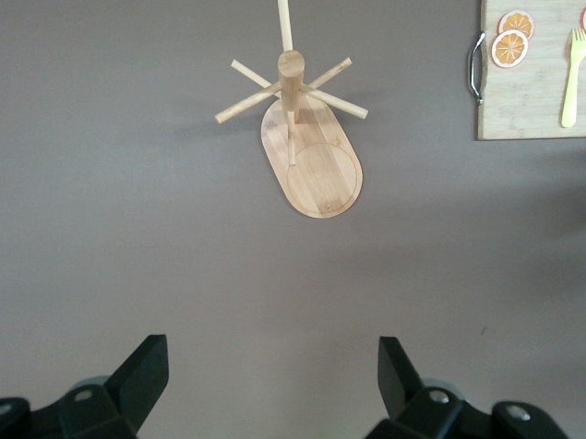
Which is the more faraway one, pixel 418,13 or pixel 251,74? Pixel 418,13
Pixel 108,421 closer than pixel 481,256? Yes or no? Yes
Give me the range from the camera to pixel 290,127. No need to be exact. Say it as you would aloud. Forty-nine centimetres
